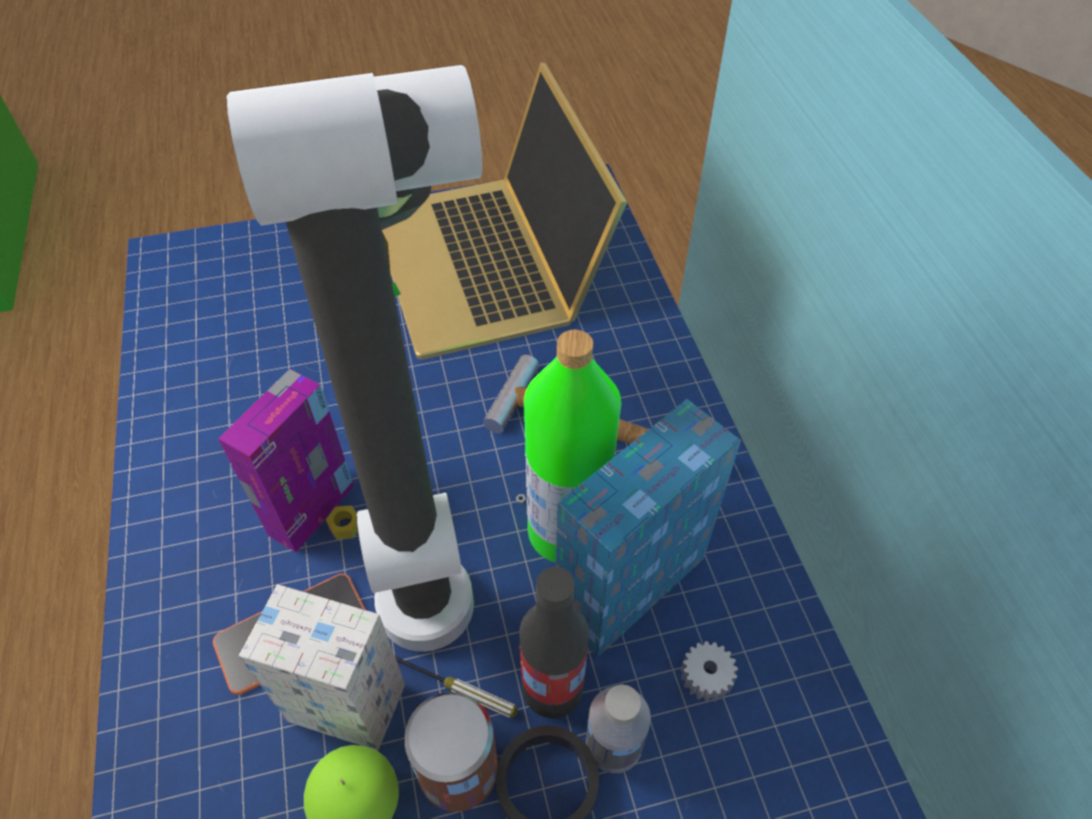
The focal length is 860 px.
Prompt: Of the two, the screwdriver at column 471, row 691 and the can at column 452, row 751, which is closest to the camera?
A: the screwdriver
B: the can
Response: B: the can

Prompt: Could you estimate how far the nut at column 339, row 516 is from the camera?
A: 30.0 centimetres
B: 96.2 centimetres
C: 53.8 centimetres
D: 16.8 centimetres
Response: B: 96.2 centimetres

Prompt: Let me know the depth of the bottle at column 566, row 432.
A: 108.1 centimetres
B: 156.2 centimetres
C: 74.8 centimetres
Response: C: 74.8 centimetres

